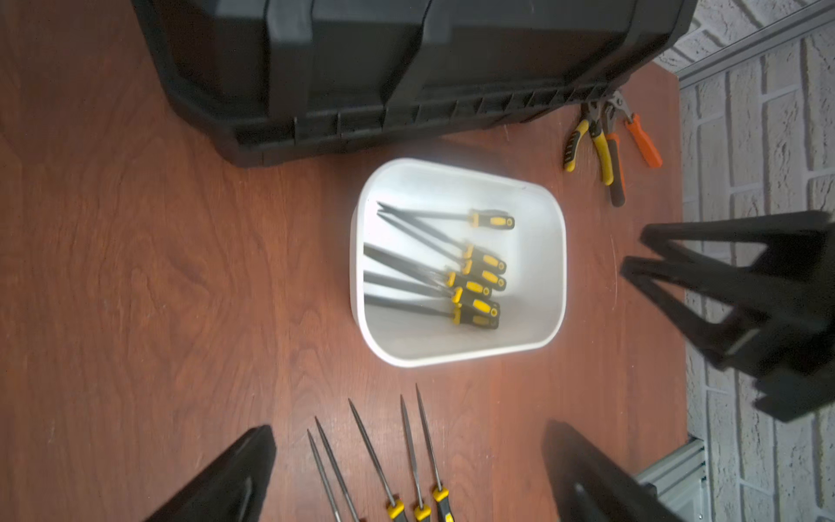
distance the black toolbox at (294, 78) to the white storage box at (410, 339): 22.2 cm
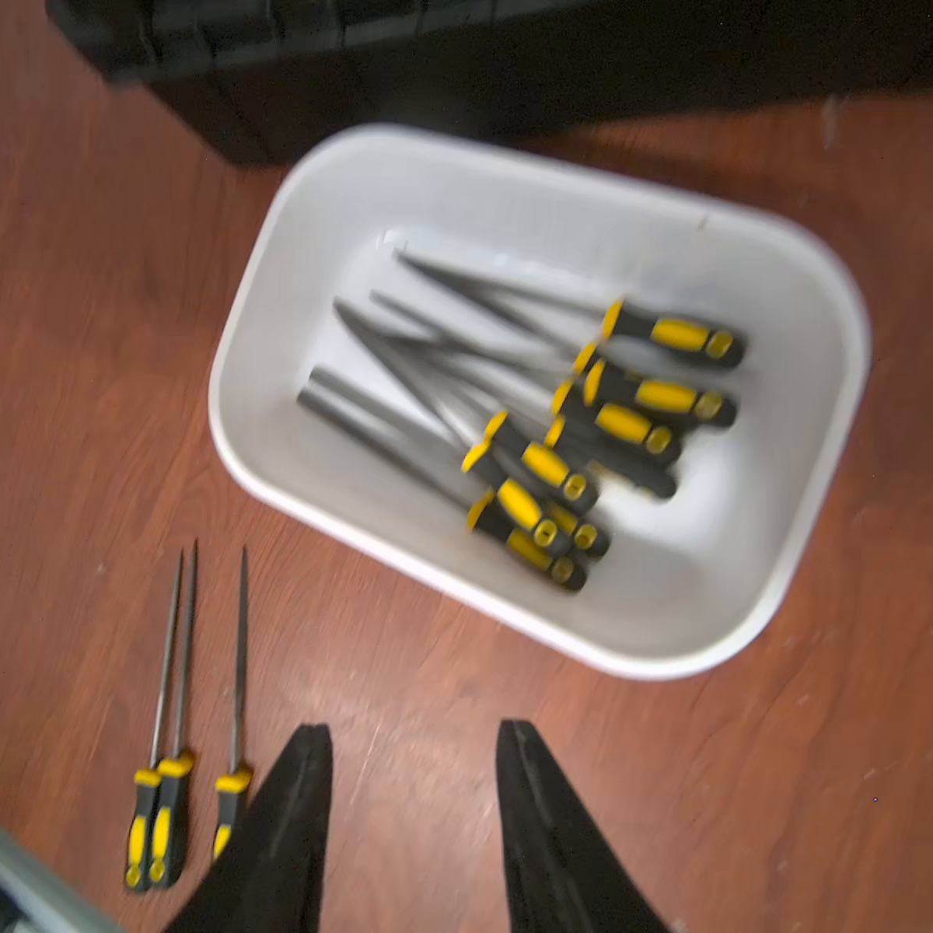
distance the white storage box at (528, 218) to the black toolbox at (268, 72): 12.1 cm
